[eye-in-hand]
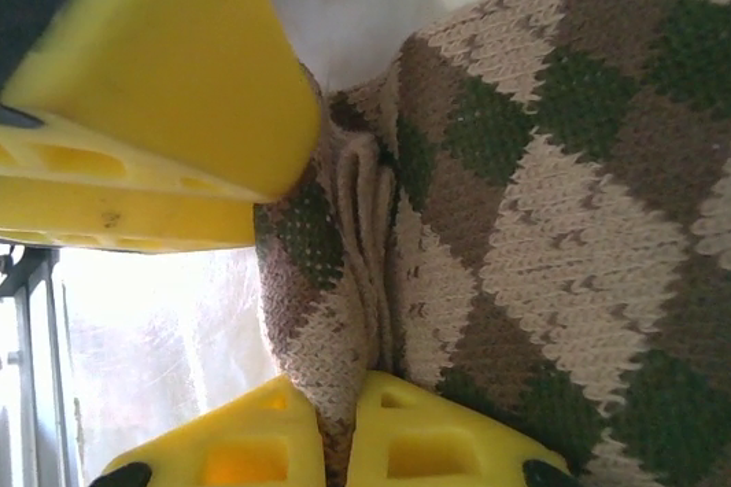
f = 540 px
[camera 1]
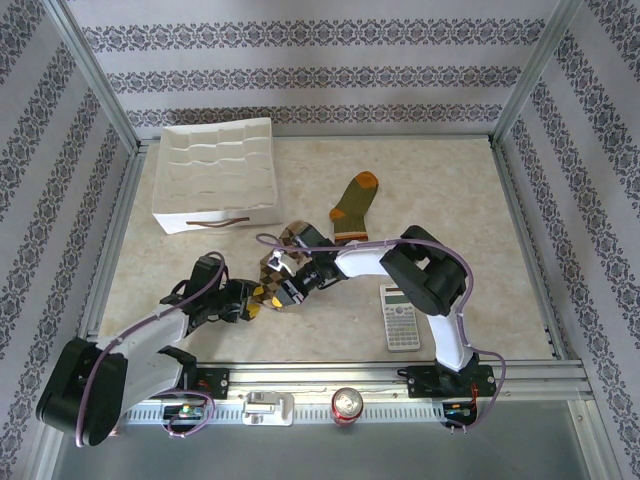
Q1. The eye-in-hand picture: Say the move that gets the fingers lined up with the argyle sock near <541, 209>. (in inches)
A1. 1.1 inches to the right / 1.6 inches up.

